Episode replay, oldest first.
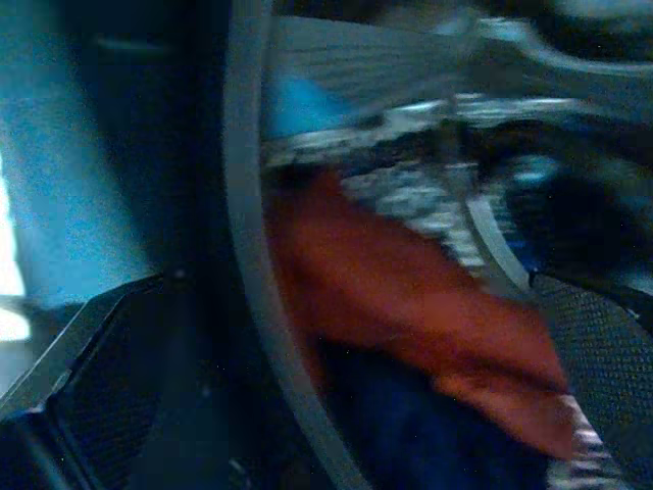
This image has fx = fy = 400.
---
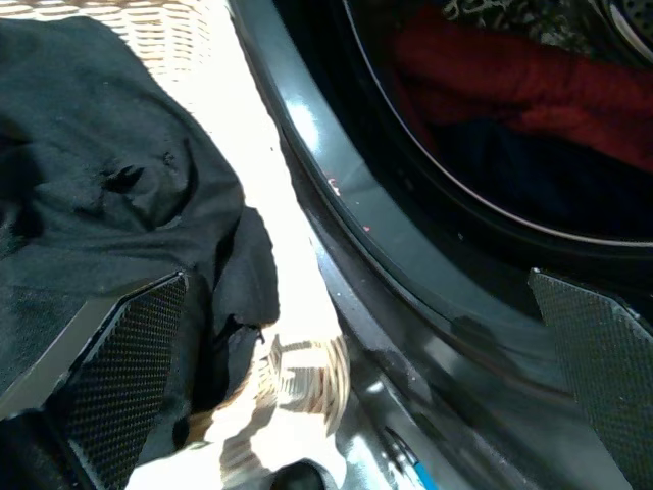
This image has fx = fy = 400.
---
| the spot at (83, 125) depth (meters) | 0.216 |
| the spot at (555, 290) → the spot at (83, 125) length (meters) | 0.234 |
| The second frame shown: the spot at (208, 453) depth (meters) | 0.161 |
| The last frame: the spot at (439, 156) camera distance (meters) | 0.287 |
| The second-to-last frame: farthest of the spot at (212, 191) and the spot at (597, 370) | spot at (212, 191) |
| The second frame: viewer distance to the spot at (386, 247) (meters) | 0.249 |
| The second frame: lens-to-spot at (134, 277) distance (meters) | 0.185 |
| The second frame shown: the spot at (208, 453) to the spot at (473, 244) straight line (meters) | 0.175 |
